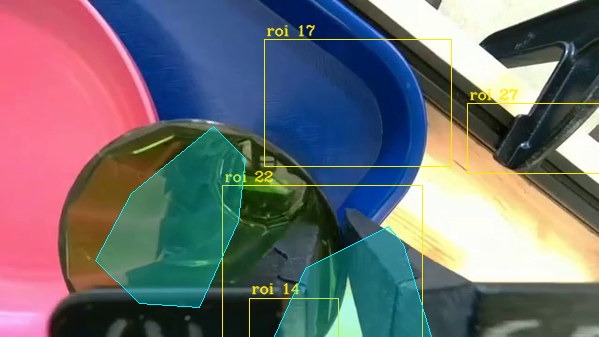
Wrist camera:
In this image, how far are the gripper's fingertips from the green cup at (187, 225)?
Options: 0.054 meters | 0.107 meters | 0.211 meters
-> 0.054 meters
